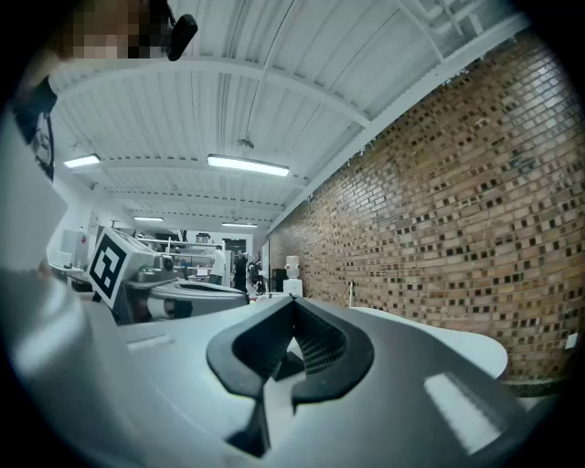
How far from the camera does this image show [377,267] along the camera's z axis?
4.142 feet

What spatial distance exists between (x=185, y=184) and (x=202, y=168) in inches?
45.62

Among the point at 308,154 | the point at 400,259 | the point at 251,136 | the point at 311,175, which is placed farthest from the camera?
the point at 311,175

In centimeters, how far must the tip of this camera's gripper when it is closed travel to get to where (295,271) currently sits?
258.3

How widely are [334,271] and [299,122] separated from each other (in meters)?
2.18

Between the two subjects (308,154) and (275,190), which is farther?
(275,190)

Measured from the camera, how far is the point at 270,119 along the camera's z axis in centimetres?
154.4

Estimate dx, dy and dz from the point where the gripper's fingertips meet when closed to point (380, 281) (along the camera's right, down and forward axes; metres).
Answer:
(0.861, 0.465, 1.106)

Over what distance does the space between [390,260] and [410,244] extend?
0.25 m

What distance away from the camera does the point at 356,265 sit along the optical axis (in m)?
1.53

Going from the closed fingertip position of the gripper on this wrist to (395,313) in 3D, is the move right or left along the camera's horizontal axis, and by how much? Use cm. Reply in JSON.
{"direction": "right", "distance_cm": 93.8}

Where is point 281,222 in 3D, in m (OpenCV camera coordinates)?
(-0.472, -0.232, 4.295)

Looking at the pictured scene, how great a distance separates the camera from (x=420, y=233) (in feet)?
2.98

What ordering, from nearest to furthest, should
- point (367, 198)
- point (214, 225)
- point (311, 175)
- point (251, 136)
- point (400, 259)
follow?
point (400, 259), point (367, 198), point (251, 136), point (311, 175), point (214, 225)

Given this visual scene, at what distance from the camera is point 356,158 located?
159.6cm

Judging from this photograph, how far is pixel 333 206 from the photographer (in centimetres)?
200.7

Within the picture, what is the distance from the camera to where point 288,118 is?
1553mm

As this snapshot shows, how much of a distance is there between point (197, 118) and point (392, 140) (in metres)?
2.41

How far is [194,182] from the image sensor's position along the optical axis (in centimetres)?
267.2

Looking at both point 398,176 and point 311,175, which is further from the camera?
point 311,175

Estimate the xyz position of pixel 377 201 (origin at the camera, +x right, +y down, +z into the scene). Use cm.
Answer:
(86.2, -30.2, 132.5)

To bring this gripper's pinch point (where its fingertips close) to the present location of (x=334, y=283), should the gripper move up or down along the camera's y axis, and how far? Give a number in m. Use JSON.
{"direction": "down", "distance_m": 0.725}

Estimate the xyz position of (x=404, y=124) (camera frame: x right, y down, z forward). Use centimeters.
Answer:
(108.5, -105.4, 95.2)

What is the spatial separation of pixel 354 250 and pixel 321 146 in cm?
173.8

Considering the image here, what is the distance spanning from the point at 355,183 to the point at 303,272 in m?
1.93

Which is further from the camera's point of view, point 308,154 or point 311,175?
point 311,175

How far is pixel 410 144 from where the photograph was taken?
0.93 meters
